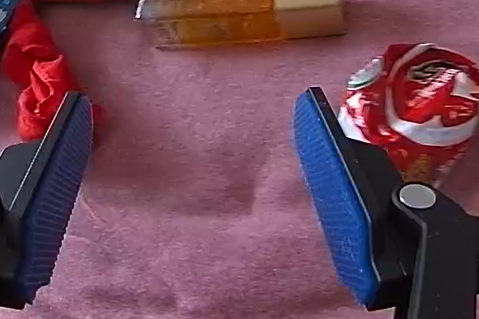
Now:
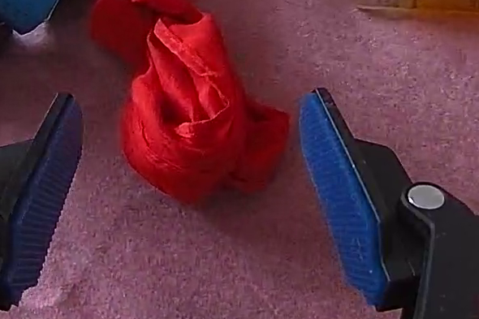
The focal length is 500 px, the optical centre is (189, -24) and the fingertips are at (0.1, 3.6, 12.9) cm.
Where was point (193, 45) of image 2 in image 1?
[50, 73]
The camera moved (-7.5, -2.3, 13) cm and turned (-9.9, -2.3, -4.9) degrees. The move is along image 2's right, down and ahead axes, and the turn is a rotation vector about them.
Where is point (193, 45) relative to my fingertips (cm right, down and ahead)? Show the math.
In image 1: (50, 73)
Lens distortion: too large to triangulate
Estimated depth: about 16.1 cm
Right of the camera = (x - centre x) * depth / focal length = (193 - 189) * 16.1 / 500 = 0.1 cm
Down from the camera = (y - centre y) * depth / focal length = (45 - (-24)) * 16.1 / 500 = 2.2 cm
Offset = (right, down, depth) - fingertips = (0.1, 2.2, 16.1) - (0.1, 3.6, 12.9) = (0.0, -1.4, 3.2) cm
Between the fingers? no
